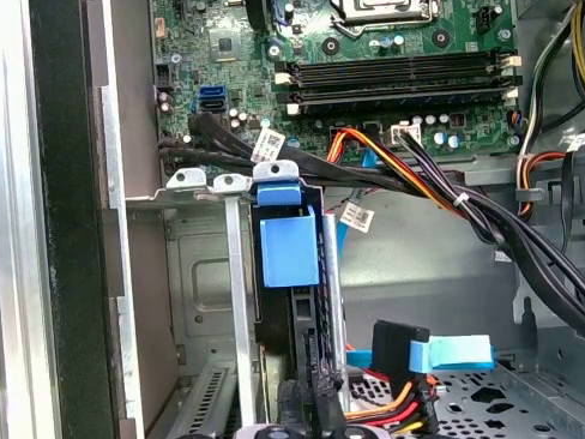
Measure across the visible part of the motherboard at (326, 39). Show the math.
True size: about 24.3 cm
Endpoints: (155, 39), (513, 39)
Size in the image = 513 - 155 = 358 px
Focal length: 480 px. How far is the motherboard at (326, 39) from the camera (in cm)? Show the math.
Distance = focal length * true size / size in the image = 480 * 24.3 / 358 = 32.6 cm
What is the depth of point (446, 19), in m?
0.320
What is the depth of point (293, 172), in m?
0.179
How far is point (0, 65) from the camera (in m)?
0.338
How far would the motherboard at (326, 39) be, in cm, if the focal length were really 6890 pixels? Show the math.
Distance = focal length * true size / size in the image = 6890 * 24.3 / 358 = 467.7 cm
